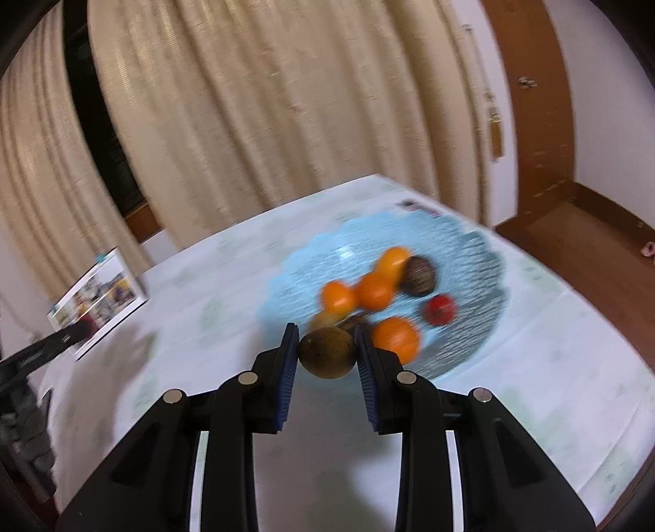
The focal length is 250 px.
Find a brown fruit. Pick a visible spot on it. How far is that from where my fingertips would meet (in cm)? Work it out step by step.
Where the fingertips would meet: at (326, 337), depth ~ 12.9 cm
Brown fruit: at (326, 352), depth ~ 10.4 cm
Ahead = object depth - fingertip depth = 10.4 - 12.9 = -2.5 cm
Right of the fingertips ~ 0.0 cm
Down from the fingertips ~ -0.1 cm
Distance = sqrt(ahead**2 + right**2 + down**2) = sqrt((-2.5)**2 + 0.0**2 + (-0.1)**2) = 2.5 cm
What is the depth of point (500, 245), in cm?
25.4
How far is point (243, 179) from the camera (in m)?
0.736
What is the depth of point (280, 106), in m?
0.602
